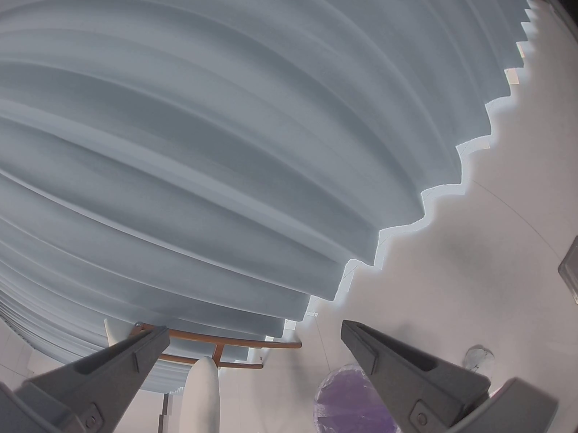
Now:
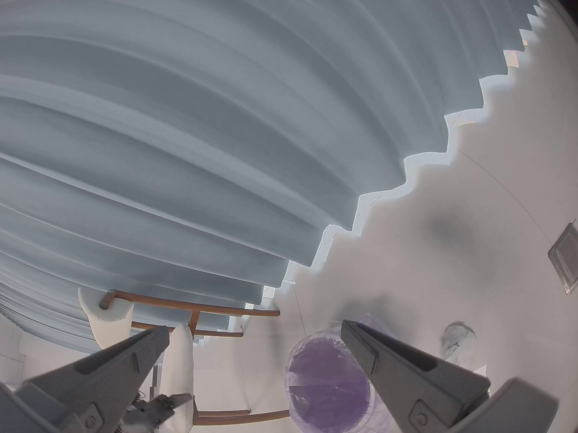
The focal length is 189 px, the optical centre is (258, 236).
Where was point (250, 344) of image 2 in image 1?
[270, 375]
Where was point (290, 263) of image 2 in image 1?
[312, 297]
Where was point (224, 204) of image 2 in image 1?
[252, 243]
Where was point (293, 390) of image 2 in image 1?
[322, 421]
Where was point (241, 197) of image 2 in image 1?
[268, 236]
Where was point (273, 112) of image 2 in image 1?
[300, 159]
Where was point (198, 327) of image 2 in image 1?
[221, 359]
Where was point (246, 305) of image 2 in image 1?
[266, 338]
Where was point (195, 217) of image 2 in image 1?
[225, 258]
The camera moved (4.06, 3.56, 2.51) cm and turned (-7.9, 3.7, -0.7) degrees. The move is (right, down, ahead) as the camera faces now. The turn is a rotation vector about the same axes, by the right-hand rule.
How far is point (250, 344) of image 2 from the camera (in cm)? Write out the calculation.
In image 1: (270, 375)
Lens distortion: too large to triangulate
Estimated depth ≈ 91.9 cm
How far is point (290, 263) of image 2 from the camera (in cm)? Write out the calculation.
In image 1: (312, 297)
Lens distortion: small
With the camera's turn undone = (312, 297) rotated by (7.9, -3.7, 0.7) degrees = (297, 269)
Shift in x = 297 − 290 = 7 px, too small to triangulate
Estimated depth ≈ 86.2 cm
